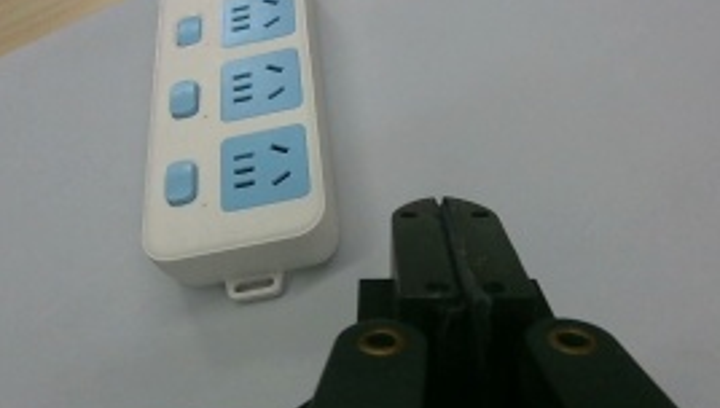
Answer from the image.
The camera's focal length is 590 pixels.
[INFO] more distant: the spot at pixel (108, 267) or the spot at pixel (643, 382): The spot at pixel (108, 267).
[INFO] measured distance the spot at pixel (141, 259) to the spot at pixel (544, 277): 17 cm.
[INFO] further back: the spot at pixel (544, 277) or the spot at pixel (141, 259): The spot at pixel (141, 259).
[INFO] straight-line distance the spot at pixel (55, 299) to the spot at pixel (681, 73): 29 cm.
[INFO] Euclidean distance the spot at pixel (643, 382) to the spot at pixel (659, 89): 22 cm.
[INFO] the spot at pixel (659, 89) depth value: 25 cm.
[INFO] the spot at pixel (55, 299) distance from lens: 25 cm.
